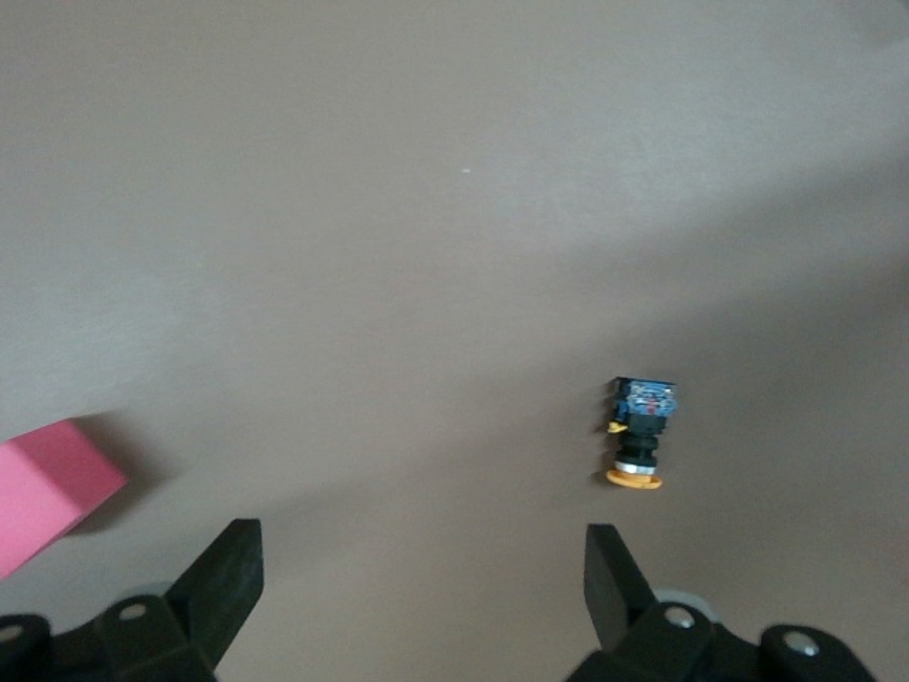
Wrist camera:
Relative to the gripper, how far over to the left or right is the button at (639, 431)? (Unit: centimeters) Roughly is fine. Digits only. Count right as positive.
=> 14
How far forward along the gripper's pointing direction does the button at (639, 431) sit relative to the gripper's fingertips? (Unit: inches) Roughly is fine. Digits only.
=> 9
